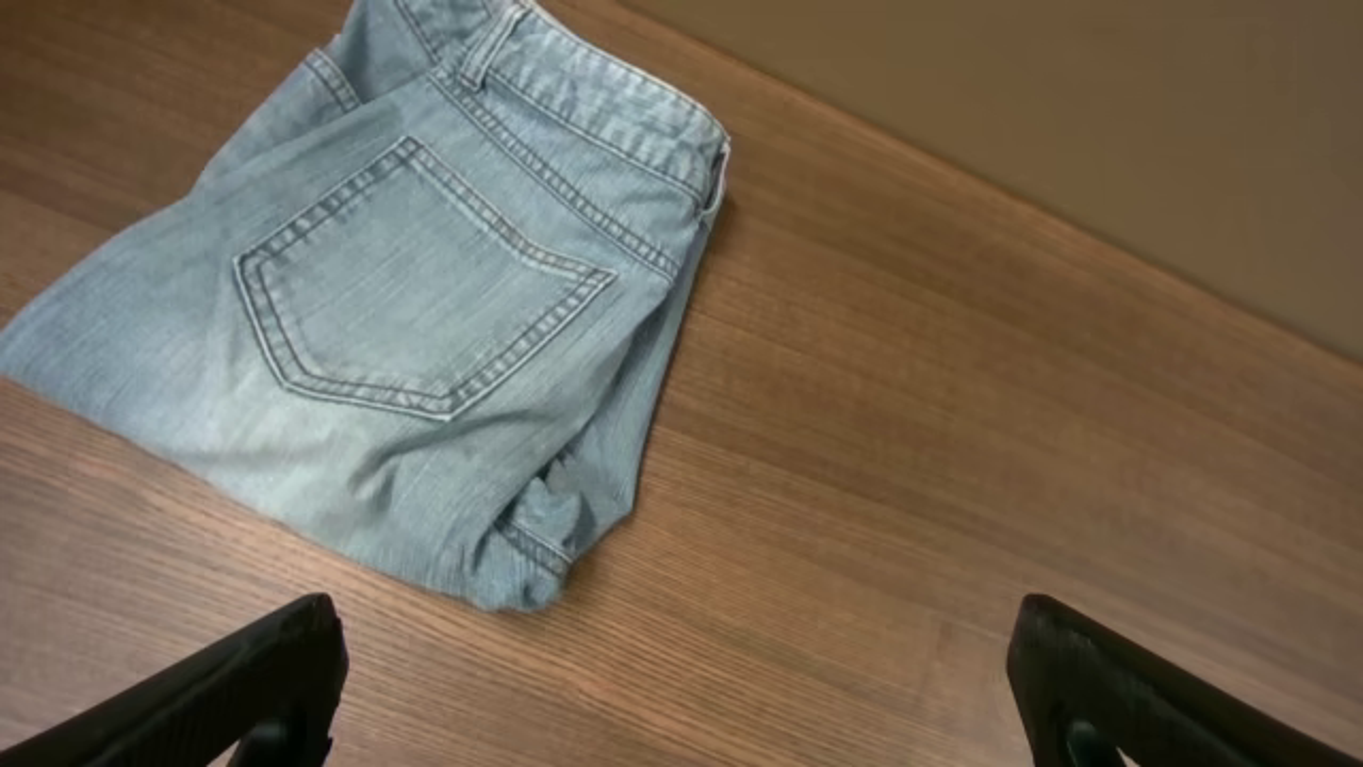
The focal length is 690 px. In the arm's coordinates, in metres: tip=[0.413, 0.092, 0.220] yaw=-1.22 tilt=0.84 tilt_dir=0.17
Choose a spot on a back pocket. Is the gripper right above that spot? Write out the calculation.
Back pocket: pixel (409, 299)
Spot straight below the gripper: (570, 643)
Offset right in the image ≈ -0.083 m
Offset up in the image ≈ 0.140 m
Image right, in the arm's axes = (cos(yaw), sin(yaw)) = (cos(-1.22), sin(-1.22)) = (0.344, -0.939)
Image up, in the arm's axes = (-sin(yaw), cos(yaw)) = (0.939, 0.344)
Move = offset right * image right + offset up * image up = -0.083 * (0.344, -0.939) + 0.140 * (0.939, 0.344) = (0.103, 0.126) m
Target = tip + move = (0.413, 0.092) + (0.103, 0.126) = (0.516, 0.218) m
Distance to move = sqrt(0.103^2 + 0.126^2) = 0.163 m
Lined up (within 0.02 m)? 0.163 >= 0.02, so no
